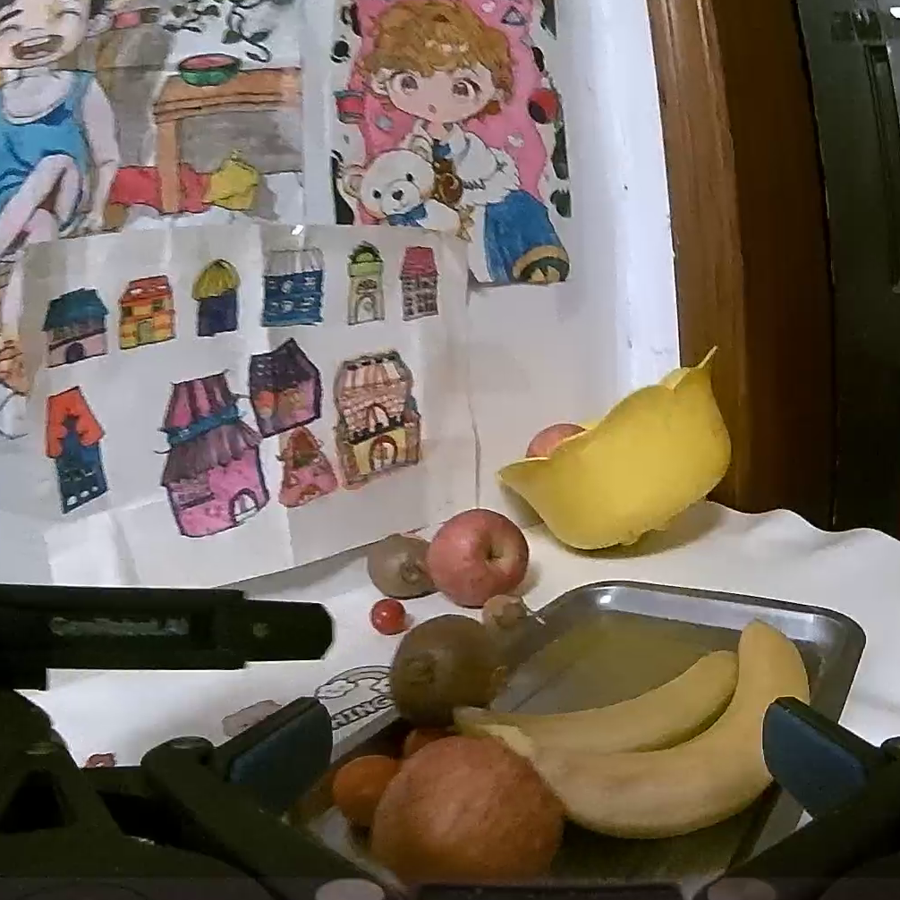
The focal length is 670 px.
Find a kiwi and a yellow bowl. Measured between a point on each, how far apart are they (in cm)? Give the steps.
Kiwi: pixel (447, 666), depth ≈ 29.7 cm
Yellow bowl: pixel (611, 485), depth ≈ 49.7 cm
Offset in the image plane ≈ 13.6 cm
Depth offset = 49.7 - 29.7 = 20.0 cm
Straight-line distance = sqrt(offset in the image plane^2 + depth offset^2) = sqrt(13.6^2 + 20.0^2) = 24.2 cm
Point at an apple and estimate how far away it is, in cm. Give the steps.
Position in the image: (477, 557)
Edges: (430, 575), (524, 537)
Apparent size = sqrt((524 - 430)^2 + (575 - 537)^2) = 101 px
Physical size ≈ 7.2 cm
Depth = focal length * physical size / apparent size = 670 * 7.2 / 101 = 47.8 cm
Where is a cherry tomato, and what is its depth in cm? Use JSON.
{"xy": [387, 614], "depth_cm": 44.8}
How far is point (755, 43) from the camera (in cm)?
56.9
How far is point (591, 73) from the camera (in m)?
0.599
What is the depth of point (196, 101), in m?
0.362
